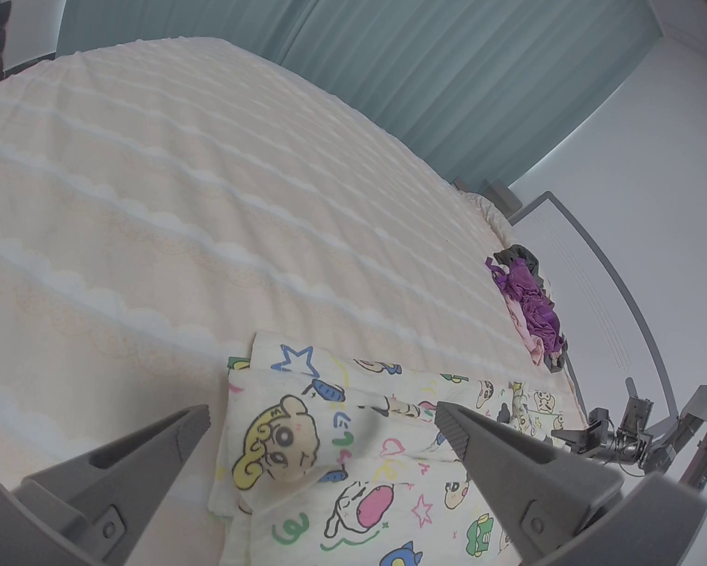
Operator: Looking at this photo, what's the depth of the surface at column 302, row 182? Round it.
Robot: I'd say 29 centimeters.
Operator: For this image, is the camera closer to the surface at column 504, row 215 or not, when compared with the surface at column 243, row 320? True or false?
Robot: false
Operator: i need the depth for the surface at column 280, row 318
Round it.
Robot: 16 centimeters from the camera.
